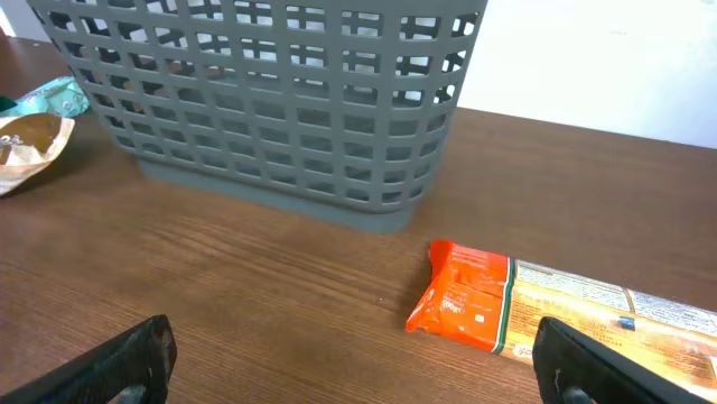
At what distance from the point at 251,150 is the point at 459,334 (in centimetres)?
22.4

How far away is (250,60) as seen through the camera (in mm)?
252

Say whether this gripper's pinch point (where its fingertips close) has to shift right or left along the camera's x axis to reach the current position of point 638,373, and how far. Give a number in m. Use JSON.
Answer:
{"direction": "right", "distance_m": 0.051}

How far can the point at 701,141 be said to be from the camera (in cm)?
51.2

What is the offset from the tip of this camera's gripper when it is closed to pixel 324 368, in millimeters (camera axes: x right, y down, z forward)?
(-21, 79, 151)

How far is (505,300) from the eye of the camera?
25.5 cm

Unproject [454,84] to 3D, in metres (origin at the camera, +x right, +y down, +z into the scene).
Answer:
(0.070, -0.083, 0.258)

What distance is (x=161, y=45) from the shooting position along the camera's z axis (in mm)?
270

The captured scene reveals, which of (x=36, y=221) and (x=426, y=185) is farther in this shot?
(x=36, y=221)

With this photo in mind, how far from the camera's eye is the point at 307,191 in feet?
1.073

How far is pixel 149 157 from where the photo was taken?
1.231 ft

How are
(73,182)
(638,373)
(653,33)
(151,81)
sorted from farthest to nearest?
(653,33) > (73,182) > (151,81) > (638,373)

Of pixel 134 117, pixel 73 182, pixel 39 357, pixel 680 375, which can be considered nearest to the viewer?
pixel 680 375

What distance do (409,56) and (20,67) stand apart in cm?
82.1

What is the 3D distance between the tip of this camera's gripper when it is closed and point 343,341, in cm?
18.0

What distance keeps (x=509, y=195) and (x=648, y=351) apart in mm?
206

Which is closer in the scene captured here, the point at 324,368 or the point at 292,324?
the point at 324,368

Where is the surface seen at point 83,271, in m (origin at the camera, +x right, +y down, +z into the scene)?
(-0.231, 0.059, 0.305)

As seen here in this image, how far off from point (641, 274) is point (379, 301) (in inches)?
9.39

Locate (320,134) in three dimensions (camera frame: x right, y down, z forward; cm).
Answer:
(-2.6, -5.1, 27.6)

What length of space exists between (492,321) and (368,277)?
10.4 cm

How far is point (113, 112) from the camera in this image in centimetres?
34.2

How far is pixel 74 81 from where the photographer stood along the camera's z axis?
1.674 ft

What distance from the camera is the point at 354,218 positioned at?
1.111 feet

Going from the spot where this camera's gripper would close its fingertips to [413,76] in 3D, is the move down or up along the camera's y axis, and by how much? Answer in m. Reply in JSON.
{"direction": "up", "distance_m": 0.114}

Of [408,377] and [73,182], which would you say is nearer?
[408,377]

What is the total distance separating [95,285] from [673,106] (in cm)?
71.1
